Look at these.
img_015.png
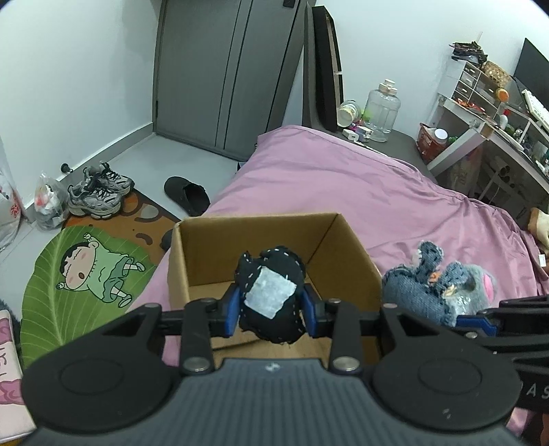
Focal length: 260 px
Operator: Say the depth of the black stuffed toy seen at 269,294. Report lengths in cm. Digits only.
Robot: 13.6
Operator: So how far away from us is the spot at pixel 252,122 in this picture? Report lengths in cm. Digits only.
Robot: 120.7
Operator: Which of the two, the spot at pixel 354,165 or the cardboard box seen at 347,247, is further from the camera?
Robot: spot at pixel 354,165
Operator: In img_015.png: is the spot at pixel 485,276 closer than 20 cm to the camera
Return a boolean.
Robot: False
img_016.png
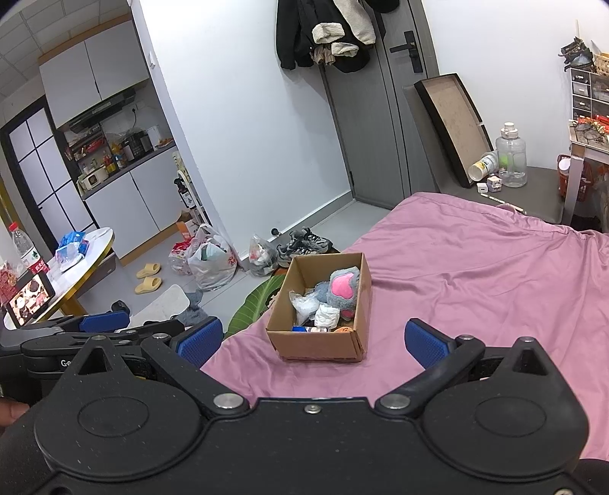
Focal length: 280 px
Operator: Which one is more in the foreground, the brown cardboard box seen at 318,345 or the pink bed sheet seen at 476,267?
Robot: brown cardboard box
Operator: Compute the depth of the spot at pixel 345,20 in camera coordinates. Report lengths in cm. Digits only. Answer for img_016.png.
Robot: 100.3
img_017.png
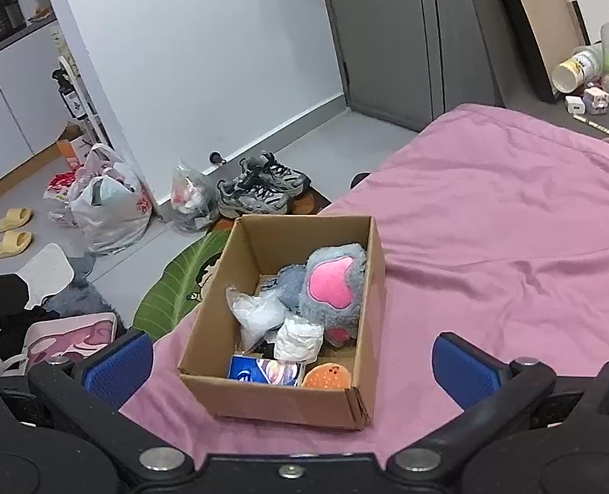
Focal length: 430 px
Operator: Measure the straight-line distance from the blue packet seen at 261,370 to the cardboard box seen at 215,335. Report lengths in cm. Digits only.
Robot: 5.9
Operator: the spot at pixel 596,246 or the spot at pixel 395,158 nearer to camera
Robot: spot at pixel 596,246
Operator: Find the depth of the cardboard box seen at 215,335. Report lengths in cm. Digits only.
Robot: 42.9
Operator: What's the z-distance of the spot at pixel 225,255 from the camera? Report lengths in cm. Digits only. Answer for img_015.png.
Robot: 23.7
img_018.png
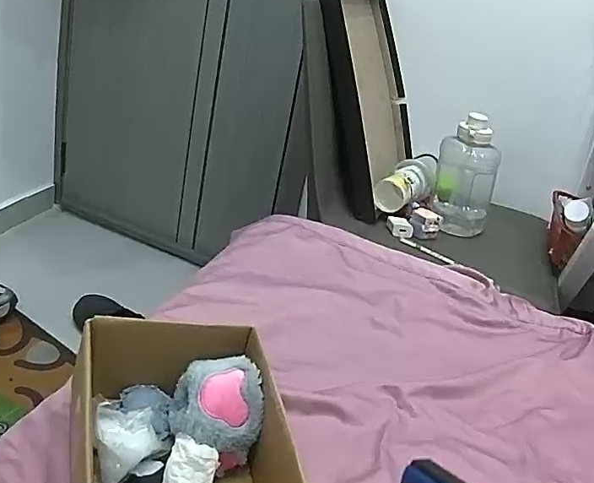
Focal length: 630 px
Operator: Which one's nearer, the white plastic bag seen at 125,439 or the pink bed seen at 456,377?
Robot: white plastic bag
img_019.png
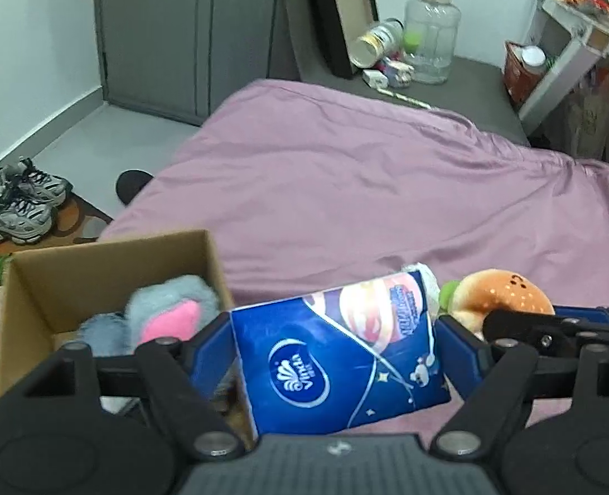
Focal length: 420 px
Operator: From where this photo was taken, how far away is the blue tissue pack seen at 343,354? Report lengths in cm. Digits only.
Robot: 13.8
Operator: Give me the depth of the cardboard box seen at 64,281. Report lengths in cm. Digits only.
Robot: 27.2
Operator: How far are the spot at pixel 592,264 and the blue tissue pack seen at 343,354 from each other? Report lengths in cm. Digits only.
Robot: 43.0
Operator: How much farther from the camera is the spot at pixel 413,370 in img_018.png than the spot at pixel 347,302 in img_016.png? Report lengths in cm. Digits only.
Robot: 18.4
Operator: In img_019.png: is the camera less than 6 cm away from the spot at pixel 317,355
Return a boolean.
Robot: False
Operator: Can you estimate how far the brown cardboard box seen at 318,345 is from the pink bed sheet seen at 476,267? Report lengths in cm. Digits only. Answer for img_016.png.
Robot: 38.5
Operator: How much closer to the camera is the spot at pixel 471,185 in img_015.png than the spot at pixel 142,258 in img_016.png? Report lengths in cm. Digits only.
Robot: 143.3
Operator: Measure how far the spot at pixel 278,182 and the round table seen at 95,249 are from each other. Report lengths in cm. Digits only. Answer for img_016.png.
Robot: 114.2
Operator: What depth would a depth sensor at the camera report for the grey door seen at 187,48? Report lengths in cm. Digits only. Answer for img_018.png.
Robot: 156.6
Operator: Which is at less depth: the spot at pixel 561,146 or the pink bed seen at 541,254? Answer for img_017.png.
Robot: pink bed seen at 541,254
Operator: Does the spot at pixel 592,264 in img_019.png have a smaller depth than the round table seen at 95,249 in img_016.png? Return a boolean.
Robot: True
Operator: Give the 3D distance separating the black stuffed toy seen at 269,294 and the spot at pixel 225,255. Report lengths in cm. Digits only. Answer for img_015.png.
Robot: 11.0
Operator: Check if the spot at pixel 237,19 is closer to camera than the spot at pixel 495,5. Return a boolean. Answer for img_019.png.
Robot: False
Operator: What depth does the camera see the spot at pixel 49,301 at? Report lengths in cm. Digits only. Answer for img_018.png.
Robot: 147.9
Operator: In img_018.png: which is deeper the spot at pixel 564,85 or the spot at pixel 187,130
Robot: spot at pixel 187,130
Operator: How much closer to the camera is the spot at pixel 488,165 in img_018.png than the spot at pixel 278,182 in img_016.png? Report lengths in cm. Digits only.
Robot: 48.5
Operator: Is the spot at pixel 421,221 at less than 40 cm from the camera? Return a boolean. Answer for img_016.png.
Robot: False
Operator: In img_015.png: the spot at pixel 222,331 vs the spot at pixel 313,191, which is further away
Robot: spot at pixel 313,191
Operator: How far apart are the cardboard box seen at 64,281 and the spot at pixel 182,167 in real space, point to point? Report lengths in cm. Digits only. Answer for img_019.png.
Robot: 23.5
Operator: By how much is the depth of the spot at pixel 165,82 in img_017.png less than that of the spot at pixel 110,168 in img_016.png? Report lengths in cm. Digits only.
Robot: 83.8
